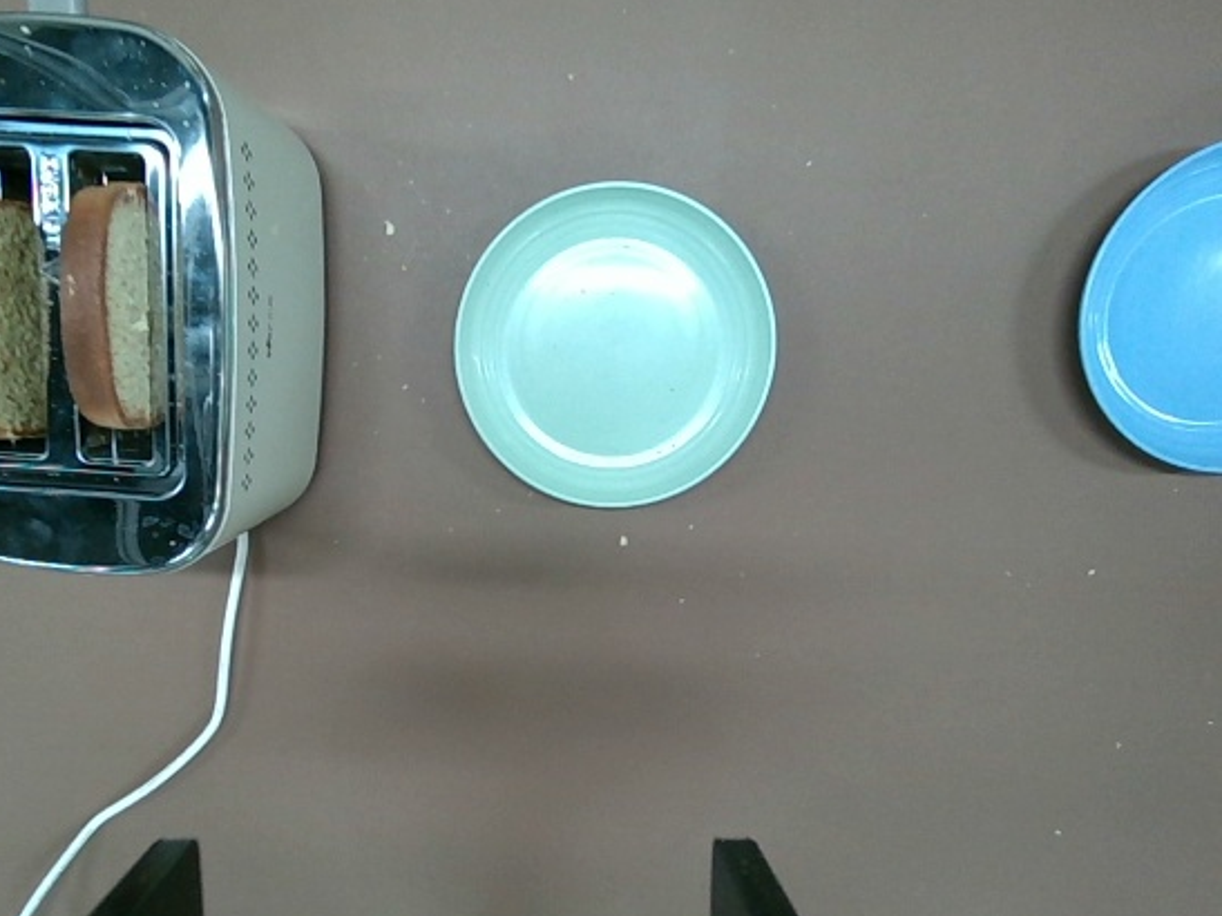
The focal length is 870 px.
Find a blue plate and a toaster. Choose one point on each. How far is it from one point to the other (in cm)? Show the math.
Blue plate: at (1149, 325), depth: about 52.9 cm
Toaster: at (27, 108), depth: about 37.0 cm
Offset across the image: about 60.4 cm
Depth offset = 52.9 - 37.0 = 15.9 cm
Distance = sqrt(offset across the image^2 + depth offset^2) = sqrt(60.4^2 + 15.9^2) = 62.5 cm
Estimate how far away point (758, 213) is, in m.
0.536
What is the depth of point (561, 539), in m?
0.587
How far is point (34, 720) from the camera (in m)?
0.636
